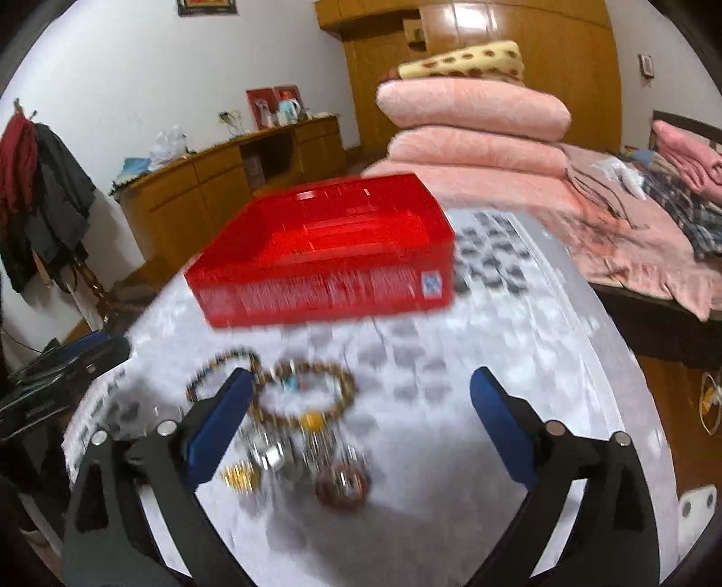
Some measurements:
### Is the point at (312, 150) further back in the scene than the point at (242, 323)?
Yes.

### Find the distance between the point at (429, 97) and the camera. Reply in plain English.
Estimated at 692 mm.

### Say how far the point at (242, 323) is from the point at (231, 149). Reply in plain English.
~1745 mm

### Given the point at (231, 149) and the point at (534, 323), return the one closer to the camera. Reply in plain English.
The point at (534, 323) is nearer.

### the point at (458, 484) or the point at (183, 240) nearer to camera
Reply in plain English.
Pretty sure it's the point at (458, 484).

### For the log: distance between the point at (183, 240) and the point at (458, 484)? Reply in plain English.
That's roughly 1709 mm.

